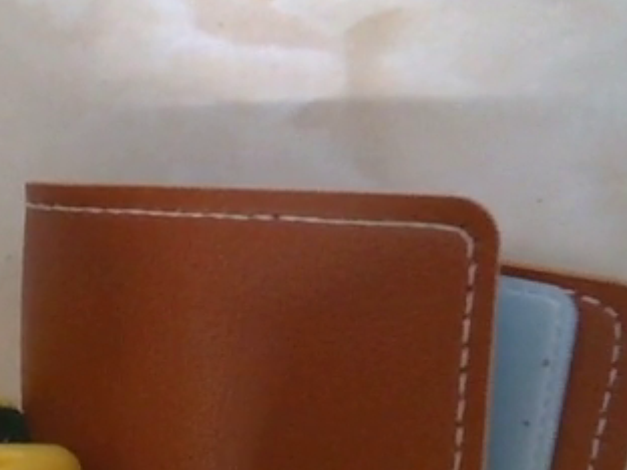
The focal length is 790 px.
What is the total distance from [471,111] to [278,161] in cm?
2.7

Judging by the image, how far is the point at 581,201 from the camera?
0.326ft

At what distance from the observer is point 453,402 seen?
0.088 meters

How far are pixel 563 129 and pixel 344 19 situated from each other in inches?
1.25

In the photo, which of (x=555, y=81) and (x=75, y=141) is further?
(x=75, y=141)

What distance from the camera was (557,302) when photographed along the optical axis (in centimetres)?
9.2

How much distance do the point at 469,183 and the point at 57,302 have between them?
0.189ft

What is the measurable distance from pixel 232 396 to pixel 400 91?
4.5cm

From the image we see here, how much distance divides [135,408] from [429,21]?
0.207 ft

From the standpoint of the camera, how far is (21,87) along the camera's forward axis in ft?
0.408

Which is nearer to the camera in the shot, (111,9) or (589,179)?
(589,179)

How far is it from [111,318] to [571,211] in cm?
6.0

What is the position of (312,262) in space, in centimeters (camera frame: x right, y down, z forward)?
(0.0, 0.3, 9.2)

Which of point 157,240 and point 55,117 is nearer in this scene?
point 157,240

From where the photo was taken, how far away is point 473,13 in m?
0.103

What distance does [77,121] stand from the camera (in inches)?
4.76

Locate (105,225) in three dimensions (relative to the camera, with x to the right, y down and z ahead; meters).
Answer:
(-0.027, -0.001, 0.103)

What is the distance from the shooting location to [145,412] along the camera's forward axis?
0.101m

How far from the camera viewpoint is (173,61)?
0.116 m

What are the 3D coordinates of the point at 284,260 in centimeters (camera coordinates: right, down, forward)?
(-0.4, 0.3, 9.3)

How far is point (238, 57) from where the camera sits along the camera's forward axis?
0.113 meters
